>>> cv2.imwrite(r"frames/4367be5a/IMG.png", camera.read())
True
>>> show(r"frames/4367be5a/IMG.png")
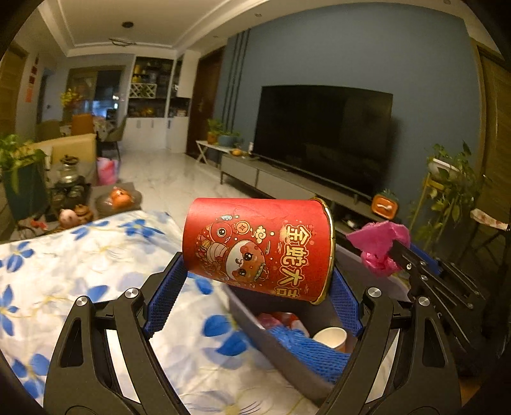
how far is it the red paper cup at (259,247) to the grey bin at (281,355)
My estimate is 14.9cm.
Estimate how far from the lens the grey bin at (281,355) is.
The grey bin at (281,355) sits about 15.1cm away.
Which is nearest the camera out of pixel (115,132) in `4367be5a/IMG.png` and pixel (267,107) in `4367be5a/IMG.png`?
The nearer one is pixel (267,107) in `4367be5a/IMG.png`.
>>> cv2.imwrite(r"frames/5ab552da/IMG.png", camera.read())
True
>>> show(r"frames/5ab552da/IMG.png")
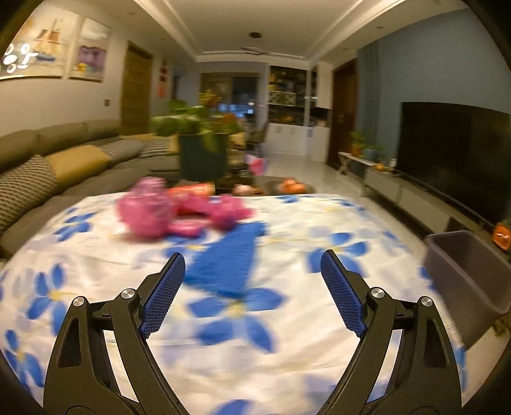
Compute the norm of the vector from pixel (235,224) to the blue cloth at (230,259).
Somewhere around 8.8cm.
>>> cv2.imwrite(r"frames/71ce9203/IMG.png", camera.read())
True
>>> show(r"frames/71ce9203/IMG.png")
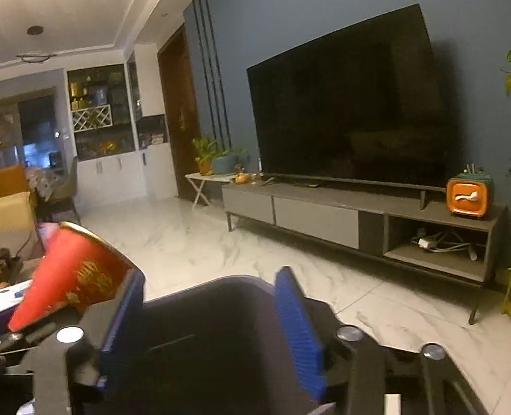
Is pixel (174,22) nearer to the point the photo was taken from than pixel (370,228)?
no
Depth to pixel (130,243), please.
Maybe 252.4cm.
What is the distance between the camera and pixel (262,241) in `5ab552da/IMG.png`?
It's roughly 27.0cm from the lens.
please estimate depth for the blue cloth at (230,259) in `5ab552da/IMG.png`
That's 23.5cm.
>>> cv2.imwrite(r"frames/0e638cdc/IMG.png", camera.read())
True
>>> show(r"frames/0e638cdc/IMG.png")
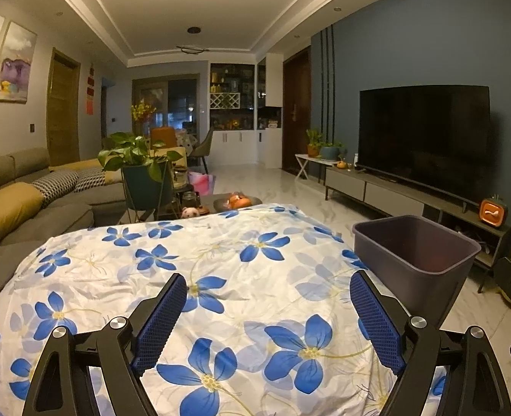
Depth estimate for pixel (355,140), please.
About 245.1cm.
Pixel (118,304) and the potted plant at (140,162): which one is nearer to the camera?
Pixel (118,304) is closest.
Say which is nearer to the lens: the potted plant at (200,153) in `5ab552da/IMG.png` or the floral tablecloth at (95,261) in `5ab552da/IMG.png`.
I'd say the floral tablecloth.
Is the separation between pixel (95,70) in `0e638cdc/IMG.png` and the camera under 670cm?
yes
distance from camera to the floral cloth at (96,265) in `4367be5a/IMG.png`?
It's about 20.2cm away.
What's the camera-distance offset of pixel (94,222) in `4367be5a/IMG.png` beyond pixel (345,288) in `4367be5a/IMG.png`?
Pixel (94,222) in `4367be5a/IMG.png` is farther by 24.5cm.
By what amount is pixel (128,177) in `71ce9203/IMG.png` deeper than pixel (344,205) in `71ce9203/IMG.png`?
Around 333.9cm deeper.
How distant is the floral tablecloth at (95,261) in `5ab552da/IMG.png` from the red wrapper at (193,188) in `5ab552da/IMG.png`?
It's about 21.4cm.
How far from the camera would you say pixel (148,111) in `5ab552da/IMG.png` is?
About 282.6cm.
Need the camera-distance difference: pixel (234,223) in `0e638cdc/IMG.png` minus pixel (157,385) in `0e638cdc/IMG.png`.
Around 34.1cm deeper.
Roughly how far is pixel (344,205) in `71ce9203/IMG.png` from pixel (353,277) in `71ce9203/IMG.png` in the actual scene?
About 37.2cm, straight-line.
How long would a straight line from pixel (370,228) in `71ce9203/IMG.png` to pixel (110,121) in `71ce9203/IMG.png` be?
Roughly 459.7cm in a straight line.
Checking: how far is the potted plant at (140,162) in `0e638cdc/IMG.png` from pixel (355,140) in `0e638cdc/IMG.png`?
roughly 244.6cm
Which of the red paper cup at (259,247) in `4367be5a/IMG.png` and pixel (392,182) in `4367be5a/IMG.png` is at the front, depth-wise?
The red paper cup at (259,247) in `4367be5a/IMG.png` sits closer.
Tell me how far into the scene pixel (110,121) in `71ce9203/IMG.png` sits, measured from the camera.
Depth: 451.5cm.
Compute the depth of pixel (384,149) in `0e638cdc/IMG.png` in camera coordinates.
It's 187.0cm away.
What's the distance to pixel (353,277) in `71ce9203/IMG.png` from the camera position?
Estimated at 147.6cm.
